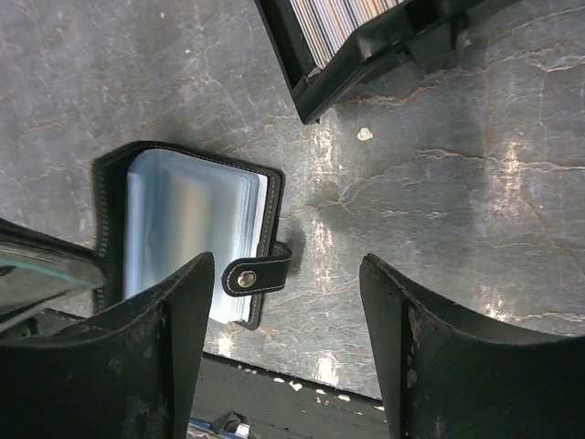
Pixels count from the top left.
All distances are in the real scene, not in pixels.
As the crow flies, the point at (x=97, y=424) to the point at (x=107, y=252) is 14 centimetres.
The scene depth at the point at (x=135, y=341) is 7 centimetres.
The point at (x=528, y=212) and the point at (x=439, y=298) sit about 9 centimetres from each other.
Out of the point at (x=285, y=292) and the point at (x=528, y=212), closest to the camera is the point at (x=528, y=212).
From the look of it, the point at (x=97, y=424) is 6 centimetres from the camera.
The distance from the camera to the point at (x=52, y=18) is 24 centimetres.
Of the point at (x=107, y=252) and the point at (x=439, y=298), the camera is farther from the point at (x=107, y=252).
